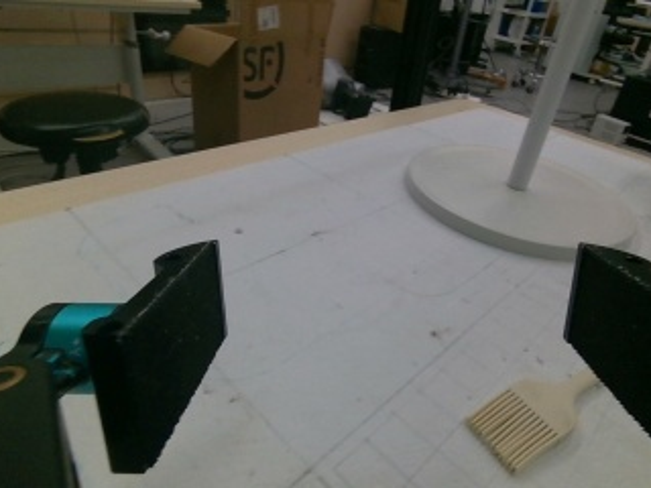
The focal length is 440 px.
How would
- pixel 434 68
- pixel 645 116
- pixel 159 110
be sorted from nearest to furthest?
pixel 159 110
pixel 645 116
pixel 434 68

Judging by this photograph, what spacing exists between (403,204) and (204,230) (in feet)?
0.548

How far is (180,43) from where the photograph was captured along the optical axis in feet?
5.423

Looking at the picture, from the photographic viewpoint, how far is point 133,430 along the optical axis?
69mm

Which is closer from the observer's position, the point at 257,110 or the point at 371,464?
the point at 371,464

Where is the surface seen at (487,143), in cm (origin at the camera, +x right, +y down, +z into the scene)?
(20.4, -12.7, 54.3)

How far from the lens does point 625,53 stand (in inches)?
150.57

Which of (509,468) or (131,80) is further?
(131,80)

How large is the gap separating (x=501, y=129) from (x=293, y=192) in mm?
369

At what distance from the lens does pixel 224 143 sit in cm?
183.3

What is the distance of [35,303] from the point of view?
0.794 feet

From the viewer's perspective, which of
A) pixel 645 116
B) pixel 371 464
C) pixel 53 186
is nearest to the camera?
pixel 371 464

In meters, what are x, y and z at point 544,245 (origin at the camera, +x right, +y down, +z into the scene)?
(0.166, 0.001, 0.324)

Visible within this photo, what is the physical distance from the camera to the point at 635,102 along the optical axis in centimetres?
273.5

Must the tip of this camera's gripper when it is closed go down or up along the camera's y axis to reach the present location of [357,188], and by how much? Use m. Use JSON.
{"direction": "up", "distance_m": 0.058}

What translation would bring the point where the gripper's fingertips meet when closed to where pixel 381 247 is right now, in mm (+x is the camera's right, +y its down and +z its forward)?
(25, -5, 208)

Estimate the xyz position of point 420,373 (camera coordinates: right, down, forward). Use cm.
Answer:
(4.9, 6.6, 22.5)

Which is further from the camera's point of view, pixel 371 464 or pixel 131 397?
pixel 371 464

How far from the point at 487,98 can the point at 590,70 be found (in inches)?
64.59

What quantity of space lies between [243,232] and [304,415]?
6.11 inches

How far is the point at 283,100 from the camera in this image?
6.137 feet

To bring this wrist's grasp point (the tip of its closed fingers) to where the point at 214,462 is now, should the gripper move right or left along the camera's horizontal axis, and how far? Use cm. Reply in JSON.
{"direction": "left", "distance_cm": 6.0}

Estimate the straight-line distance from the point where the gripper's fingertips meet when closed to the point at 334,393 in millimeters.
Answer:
117

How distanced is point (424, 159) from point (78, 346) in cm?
39.9

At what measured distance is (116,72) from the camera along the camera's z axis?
1783 mm

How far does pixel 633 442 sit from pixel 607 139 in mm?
3239

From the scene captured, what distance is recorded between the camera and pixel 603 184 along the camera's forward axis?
0.471 m
